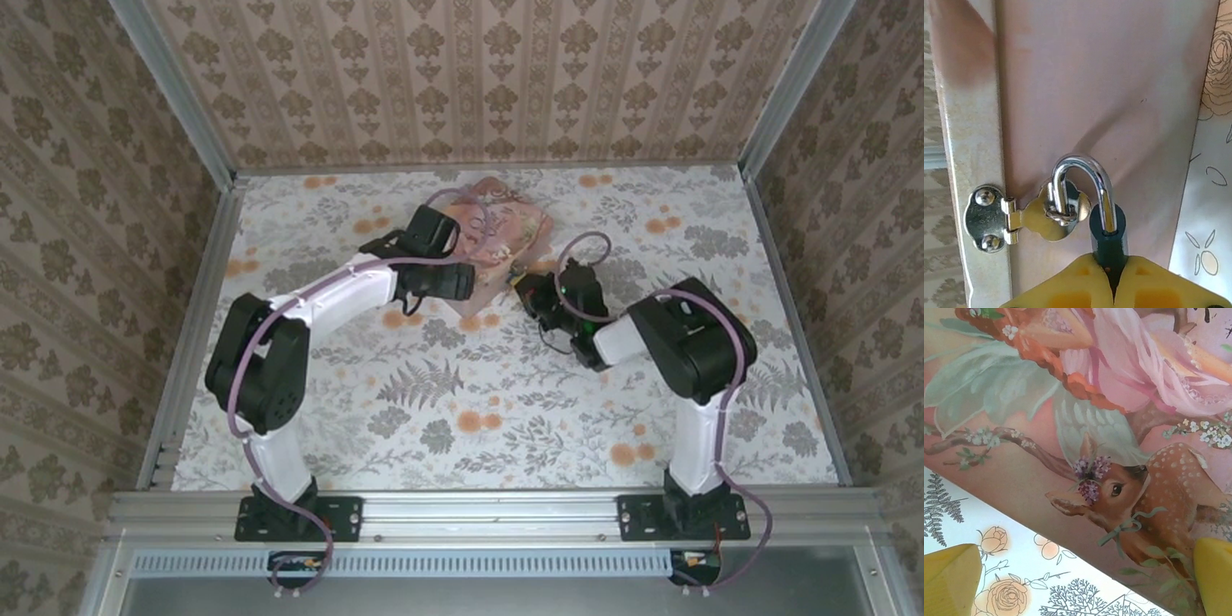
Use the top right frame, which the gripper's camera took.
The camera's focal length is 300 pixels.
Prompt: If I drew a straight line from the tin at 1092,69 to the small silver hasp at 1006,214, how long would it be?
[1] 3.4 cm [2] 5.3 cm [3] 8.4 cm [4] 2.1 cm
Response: 2

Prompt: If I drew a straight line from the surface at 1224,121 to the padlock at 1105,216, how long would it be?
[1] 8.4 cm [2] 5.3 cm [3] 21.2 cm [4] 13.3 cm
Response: 2

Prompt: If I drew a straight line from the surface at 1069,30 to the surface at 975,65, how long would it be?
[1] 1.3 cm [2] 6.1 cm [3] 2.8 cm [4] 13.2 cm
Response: 3

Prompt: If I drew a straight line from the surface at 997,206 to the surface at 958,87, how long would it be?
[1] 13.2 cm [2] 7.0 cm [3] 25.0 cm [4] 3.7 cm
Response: 4

